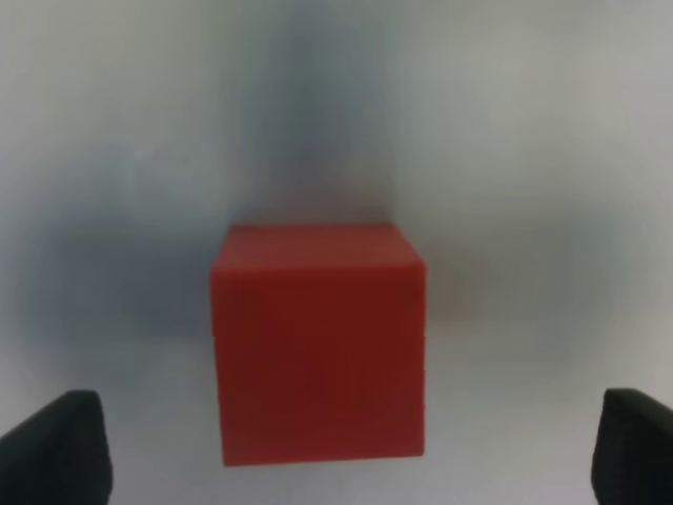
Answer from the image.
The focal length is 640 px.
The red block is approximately 1.7 inches in width.
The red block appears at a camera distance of 5.1 inches.
